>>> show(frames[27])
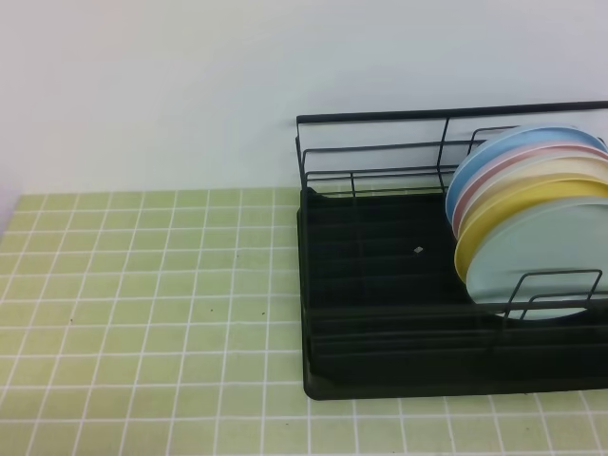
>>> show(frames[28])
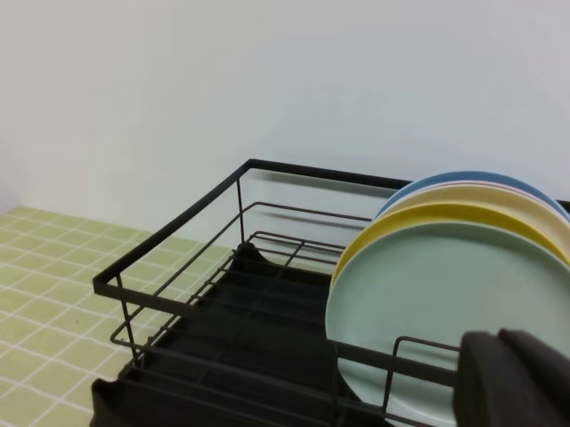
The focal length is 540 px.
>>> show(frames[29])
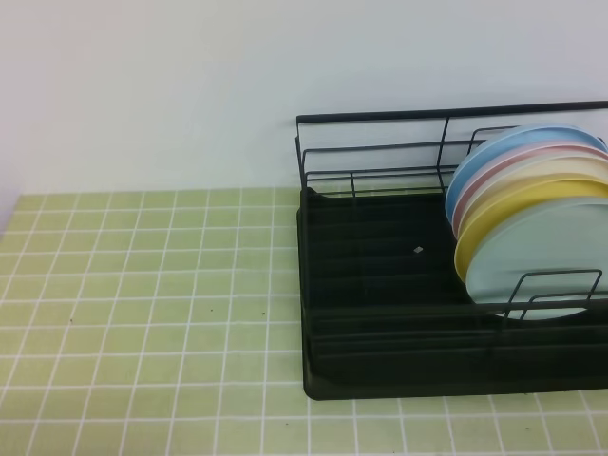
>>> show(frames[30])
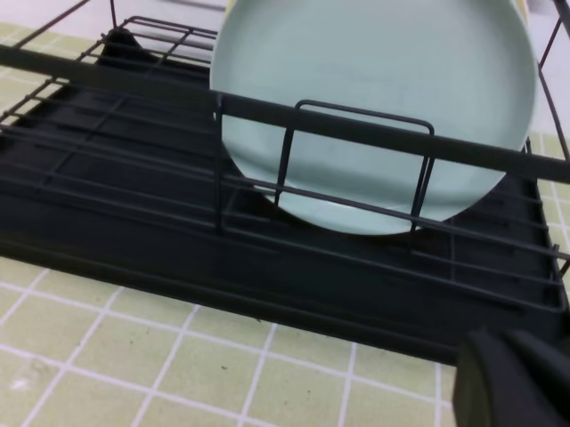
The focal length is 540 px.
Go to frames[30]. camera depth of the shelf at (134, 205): 36.9 centimeters
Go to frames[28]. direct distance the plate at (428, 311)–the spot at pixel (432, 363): 4.1 centimeters
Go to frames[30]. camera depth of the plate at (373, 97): 32.8 centimeters
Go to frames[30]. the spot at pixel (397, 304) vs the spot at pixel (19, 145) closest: the spot at pixel (397, 304)
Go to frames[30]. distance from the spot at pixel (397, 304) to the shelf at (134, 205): 18.6 centimeters
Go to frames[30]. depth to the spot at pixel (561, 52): 51.1 centimeters
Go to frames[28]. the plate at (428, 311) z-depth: 39.4 centimeters
